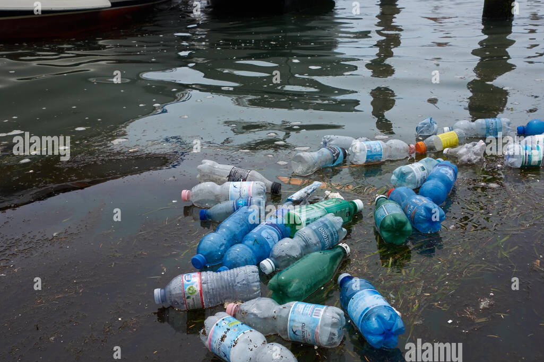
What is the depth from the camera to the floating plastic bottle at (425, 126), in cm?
477.0
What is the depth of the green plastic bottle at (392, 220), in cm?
303.9
